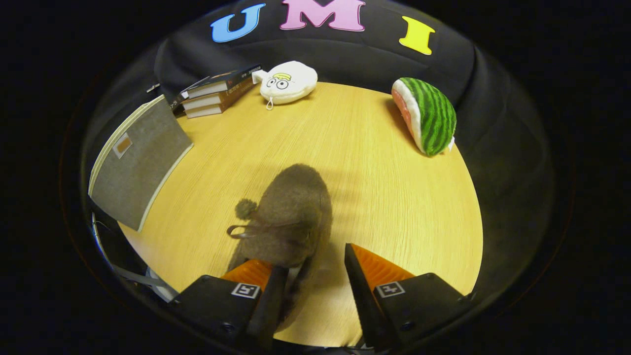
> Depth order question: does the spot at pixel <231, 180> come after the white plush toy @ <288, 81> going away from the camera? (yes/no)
no
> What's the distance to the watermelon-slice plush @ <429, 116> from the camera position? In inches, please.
roughly 9.3 in
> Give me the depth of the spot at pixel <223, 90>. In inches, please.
roughly 11.6 in
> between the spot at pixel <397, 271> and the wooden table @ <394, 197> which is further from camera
the wooden table @ <394, 197>
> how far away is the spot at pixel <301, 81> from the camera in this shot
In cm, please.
roughly 33.2 cm
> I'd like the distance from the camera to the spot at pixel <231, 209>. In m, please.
roughly 0.213 m
